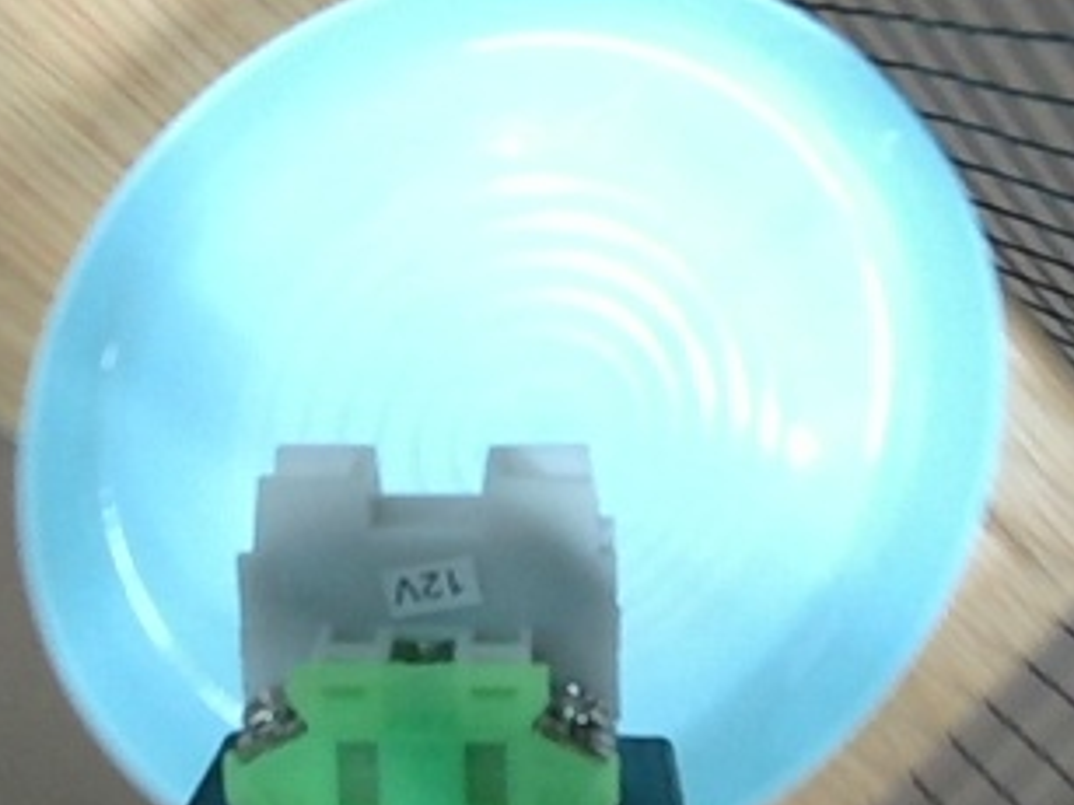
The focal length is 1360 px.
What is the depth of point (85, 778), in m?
0.43
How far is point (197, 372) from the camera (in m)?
0.23
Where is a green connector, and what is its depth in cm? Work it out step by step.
Location: (414, 761)
Endpoints: (225, 759), (613, 759)
Size in pixels = 613 − 225 = 388 px
Real size ≈ 3.8 cm
Distance = focal length × real size / size in pixels = 1360 × 3.8 / 388 = 13.3 cm
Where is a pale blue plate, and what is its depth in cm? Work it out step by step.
Location: (599, 201)
Endpoints: (35, 362), (999, 413)
Size in pixels = √((999 − 35)² + (413 − 362)²) = 965 px
Real size ≈ 17.6 cm
Distance = focal length × real size / size in pixels = 1360 × 17.6 / 965 = 24.8 cm
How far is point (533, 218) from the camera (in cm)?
24.4
